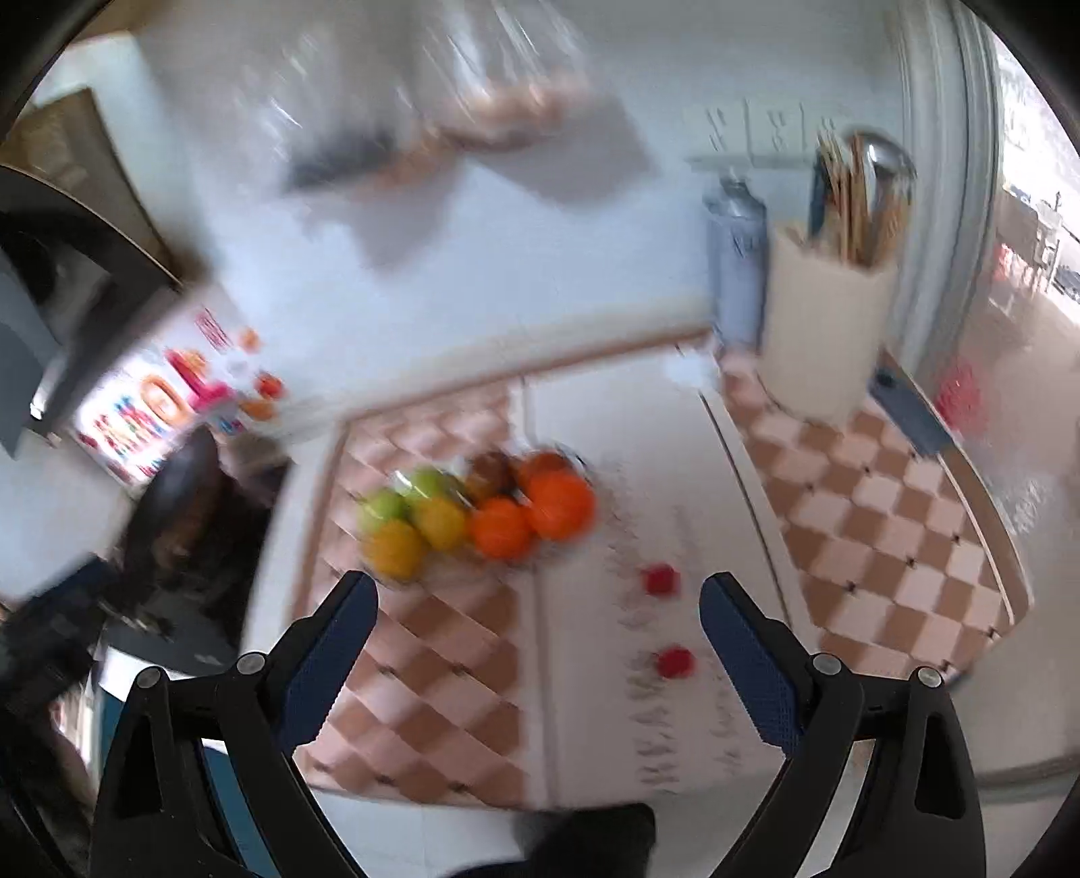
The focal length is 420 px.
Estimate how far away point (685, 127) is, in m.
0.348
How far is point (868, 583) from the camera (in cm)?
28.8
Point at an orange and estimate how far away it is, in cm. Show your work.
Position in the image: (500, 531)
Opposite edges: (490, 499), (509, 560)
Size in the image = √((509 - 490)² + (560 - 499)²) = 64 px
Actual size ≈ 6.1 cm
Depth = focal length · actual size / size in the image = 420 · 6.1 / 64 = 40.0 cm
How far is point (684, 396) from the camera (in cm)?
49.2
